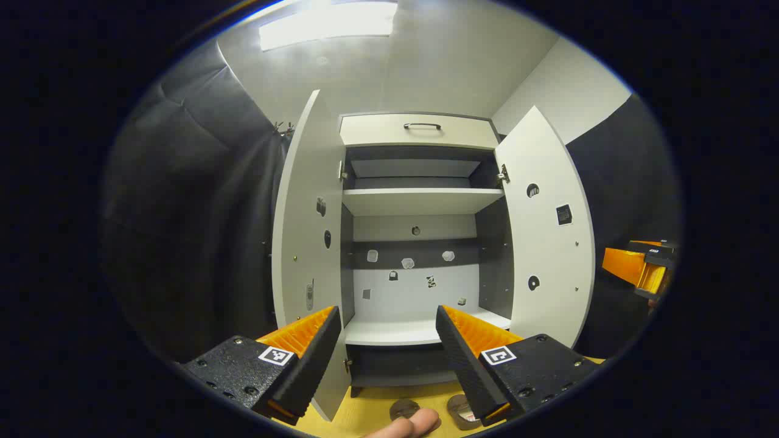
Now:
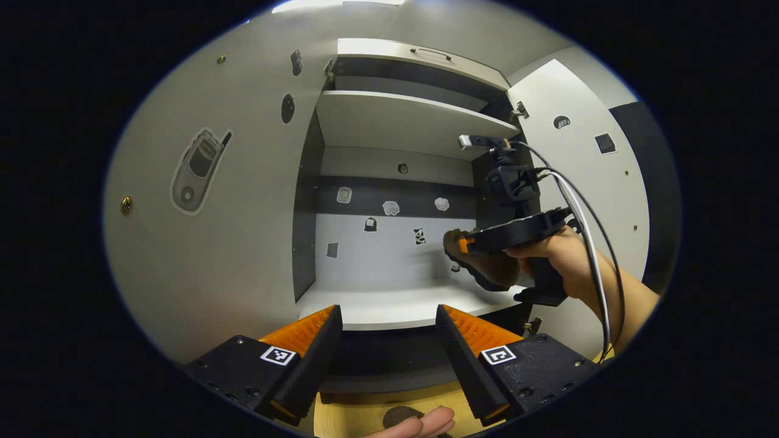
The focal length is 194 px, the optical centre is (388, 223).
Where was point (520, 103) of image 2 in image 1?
[503, 166]
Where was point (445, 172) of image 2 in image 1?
[451, 228]
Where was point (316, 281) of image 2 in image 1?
[355, 315]
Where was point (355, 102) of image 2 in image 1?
[369, 196]
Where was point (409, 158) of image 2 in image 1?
[420, 221]
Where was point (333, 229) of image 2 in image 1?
[365, 280]
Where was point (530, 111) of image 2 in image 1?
[510, 175]
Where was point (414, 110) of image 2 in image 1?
[413, 196]
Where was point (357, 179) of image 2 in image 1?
[381, 243]
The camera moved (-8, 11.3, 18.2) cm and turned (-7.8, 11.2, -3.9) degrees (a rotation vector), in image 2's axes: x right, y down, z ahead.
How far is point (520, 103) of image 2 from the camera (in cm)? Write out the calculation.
Match in image 1: (503, 166)
Lens distortion: too large to triangulate
Estimated depth ~ 31.3 cm
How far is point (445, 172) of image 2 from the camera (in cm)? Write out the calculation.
Match in image 1: (451, 228)
Lens distortion: too large to triangulate
Estimated depth ~ 56.1 cm
